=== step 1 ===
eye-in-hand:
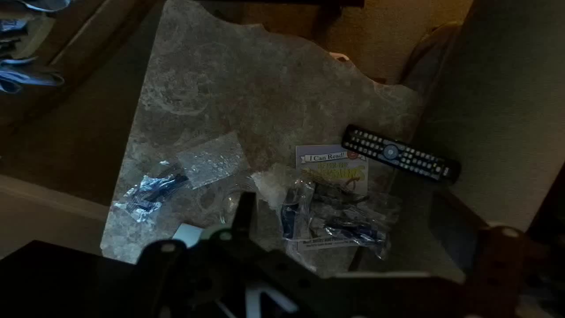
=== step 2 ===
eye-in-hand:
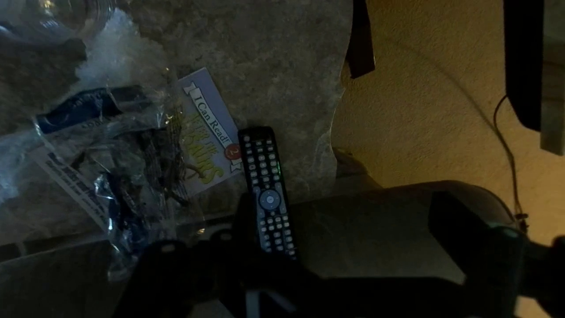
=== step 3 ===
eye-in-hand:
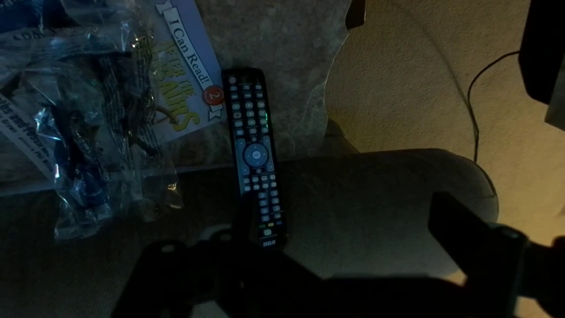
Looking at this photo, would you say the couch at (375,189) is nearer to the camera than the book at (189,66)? no
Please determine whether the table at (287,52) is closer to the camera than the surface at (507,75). yes
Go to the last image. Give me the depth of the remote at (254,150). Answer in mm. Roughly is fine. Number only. 352
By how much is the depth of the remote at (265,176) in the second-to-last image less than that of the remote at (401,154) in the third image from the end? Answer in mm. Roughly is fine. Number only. 166
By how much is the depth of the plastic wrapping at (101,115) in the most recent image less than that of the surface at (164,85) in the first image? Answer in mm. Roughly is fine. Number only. 320
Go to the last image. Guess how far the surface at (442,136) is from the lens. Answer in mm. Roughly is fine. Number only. 1367
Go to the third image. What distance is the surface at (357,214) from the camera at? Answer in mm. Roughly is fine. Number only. 423
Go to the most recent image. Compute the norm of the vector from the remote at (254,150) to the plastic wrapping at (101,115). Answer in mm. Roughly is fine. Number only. 151
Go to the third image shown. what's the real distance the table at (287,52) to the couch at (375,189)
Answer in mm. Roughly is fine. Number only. 219
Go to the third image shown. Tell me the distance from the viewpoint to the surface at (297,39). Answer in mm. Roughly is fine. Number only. 388
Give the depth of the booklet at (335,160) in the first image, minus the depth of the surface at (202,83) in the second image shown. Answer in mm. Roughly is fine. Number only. 262
